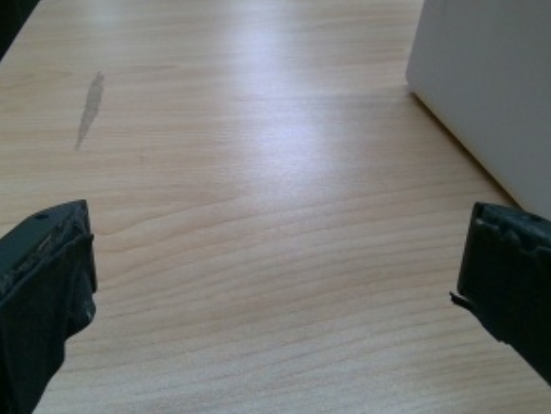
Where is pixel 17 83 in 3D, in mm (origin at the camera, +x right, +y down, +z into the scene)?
(-176, -84, 262)

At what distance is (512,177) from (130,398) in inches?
7.26

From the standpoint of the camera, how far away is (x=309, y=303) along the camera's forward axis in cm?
15.2

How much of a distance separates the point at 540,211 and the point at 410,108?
0.11 meters

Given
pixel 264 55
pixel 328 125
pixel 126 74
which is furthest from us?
pixel 264 55

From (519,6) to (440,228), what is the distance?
0.326ft

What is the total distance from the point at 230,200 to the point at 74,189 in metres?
0.08

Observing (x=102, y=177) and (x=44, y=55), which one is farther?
(x=44, y=55)

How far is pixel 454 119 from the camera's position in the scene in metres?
0.23

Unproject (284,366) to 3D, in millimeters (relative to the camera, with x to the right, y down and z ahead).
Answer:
(3, 52, 133)

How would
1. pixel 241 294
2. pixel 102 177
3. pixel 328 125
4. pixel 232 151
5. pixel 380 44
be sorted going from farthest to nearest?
pixel 380 44 > pixel 328 125 > pixel 232 151 > pixel 102 177 > pixel 241 294

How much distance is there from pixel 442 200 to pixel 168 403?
151mm

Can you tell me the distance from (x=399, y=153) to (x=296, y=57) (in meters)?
0.13

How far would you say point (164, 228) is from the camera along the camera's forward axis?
174mm

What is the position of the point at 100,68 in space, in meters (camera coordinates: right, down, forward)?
(-0.127, -0.100, 0.286)

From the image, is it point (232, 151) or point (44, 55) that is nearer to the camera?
point (232, 151)

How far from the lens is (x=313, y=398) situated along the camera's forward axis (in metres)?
0.13

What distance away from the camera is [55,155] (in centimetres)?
20.7

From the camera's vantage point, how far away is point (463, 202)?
0.20 m

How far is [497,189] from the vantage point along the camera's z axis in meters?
0.21

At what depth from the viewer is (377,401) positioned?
12.7cm

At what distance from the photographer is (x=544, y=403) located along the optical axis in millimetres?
132

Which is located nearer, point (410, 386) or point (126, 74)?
point (410, 386)
